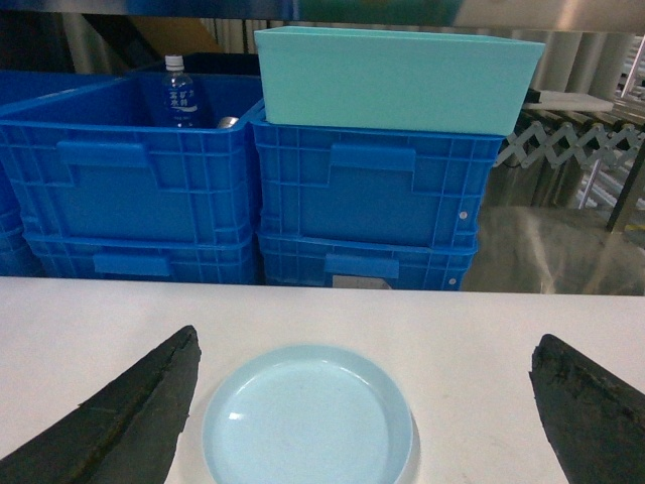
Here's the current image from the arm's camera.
The spot at x=558, y=356 and the spot at x=81, y=223: which of them is farther from the lens? Tell me briefly.
=> The spot at x=81, y=223.
Camera-to-spot at x=575, y=117 range? (Unit: cm) Tell me briefly.
=> Around 142.9cm.
Who is nearer to the camera, the spot at x=236, y=335 or the spot at x=459, y=250? Tell me briefly.
=> That would be the spot at x=236, y=335.
What is the distance between the spot at x=575, y=117 and the spot at x=237, y=147, measured point to point? (Unit: cm) Tell me briefly.
=> Roughly 141.4cm.
At what distance from the camera does the spot at x=237, y=147 appear? (Unit: cm) Tell me briefly.
=> The spot at x=237, y=147 sits about 49.1cm away.
How far back from the lens is the spot at x=337, y=223? (Unit: cm) Tell me briefly.
=> 55.8cm.
